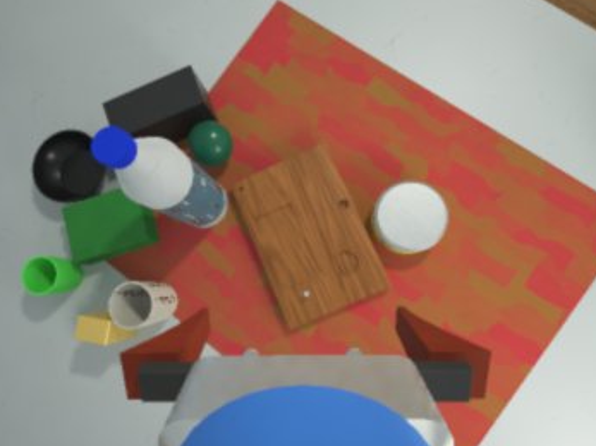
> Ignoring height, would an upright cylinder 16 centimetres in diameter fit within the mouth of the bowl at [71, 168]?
nope
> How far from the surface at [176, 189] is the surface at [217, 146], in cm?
13 centimetres
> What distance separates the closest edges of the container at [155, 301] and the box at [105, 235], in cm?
5 centimetres
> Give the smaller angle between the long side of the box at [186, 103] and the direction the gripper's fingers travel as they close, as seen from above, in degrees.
21°
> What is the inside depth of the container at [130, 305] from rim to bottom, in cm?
7 centimetres
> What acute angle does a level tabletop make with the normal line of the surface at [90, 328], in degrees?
89°
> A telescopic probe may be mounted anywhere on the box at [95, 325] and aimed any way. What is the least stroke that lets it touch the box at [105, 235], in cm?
7 centimetres
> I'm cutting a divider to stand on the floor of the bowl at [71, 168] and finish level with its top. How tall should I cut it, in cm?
3 centimetres
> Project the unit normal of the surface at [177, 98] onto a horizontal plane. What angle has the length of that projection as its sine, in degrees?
0°
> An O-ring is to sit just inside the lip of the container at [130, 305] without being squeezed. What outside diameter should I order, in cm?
5 centimetres
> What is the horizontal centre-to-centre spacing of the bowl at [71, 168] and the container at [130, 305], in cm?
21 centimetres
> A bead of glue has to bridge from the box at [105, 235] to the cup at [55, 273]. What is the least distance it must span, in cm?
1 centimetre
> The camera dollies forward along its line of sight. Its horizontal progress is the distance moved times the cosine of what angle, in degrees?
80°
